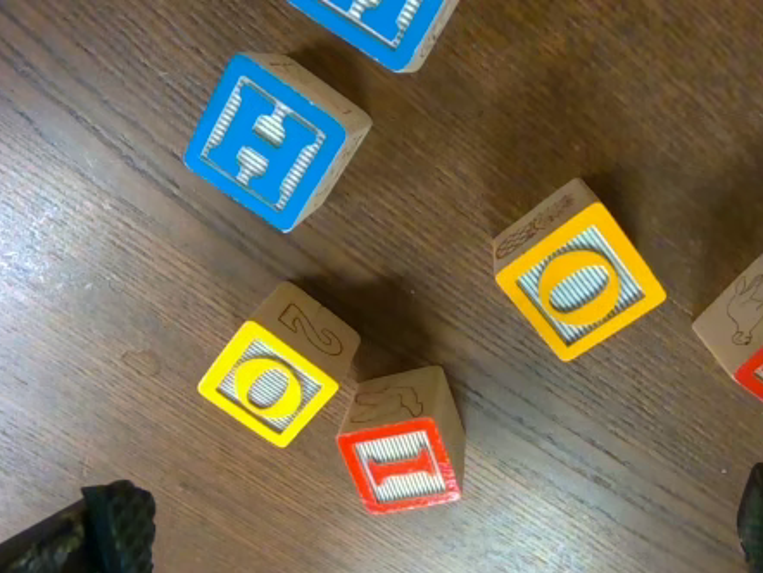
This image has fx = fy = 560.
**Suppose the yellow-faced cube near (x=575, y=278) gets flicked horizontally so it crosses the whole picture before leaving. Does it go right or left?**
left

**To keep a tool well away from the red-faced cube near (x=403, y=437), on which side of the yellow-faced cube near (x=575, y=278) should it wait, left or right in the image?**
right

